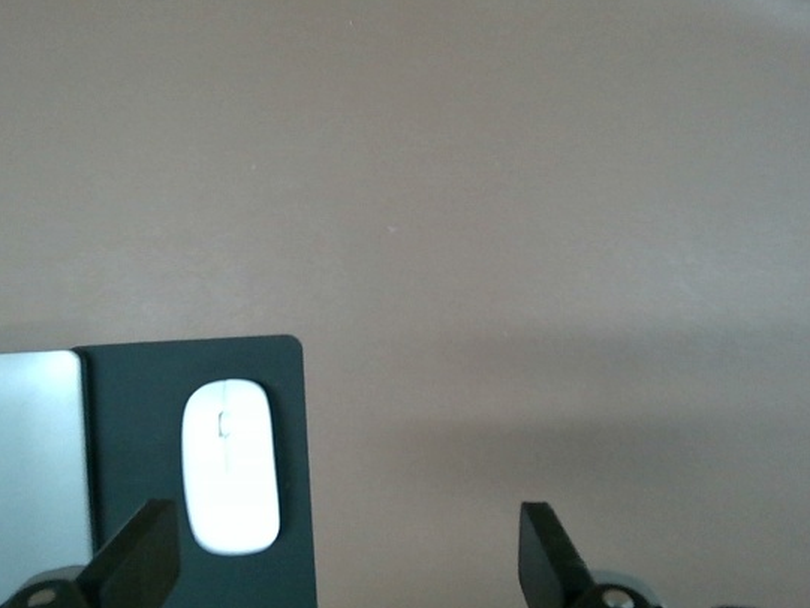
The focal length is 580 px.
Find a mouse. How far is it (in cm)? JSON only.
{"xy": [229, 466], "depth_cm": 37.6}
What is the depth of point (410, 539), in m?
0.386
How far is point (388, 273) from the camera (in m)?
0.389
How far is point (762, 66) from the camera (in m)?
0.390
